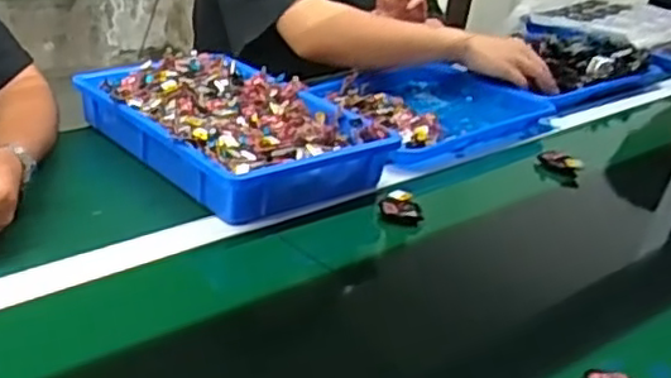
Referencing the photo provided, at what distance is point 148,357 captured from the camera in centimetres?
133.6

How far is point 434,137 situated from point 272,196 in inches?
12.31

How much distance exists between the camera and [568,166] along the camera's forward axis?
1035mm

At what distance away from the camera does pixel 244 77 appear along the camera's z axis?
104.1 cm

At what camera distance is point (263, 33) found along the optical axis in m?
1.196

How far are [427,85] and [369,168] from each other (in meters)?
0.404

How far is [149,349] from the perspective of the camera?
1322mm

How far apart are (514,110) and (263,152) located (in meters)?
0.478

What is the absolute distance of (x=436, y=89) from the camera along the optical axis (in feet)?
4.130

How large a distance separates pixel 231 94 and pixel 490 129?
35.9 cm

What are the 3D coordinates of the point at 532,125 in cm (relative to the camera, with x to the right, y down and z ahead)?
(26.1, -8.4, 116.5)

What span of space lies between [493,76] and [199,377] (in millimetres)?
783

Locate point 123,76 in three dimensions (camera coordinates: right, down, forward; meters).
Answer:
(-0.285, -0.152, 0.998)

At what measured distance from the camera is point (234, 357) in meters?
1.547

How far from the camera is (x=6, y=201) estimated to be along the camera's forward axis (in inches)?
25.79

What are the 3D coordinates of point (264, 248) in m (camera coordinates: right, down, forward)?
(-0.076, 0.062, 0.797)

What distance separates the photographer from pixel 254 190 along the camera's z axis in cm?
77.7
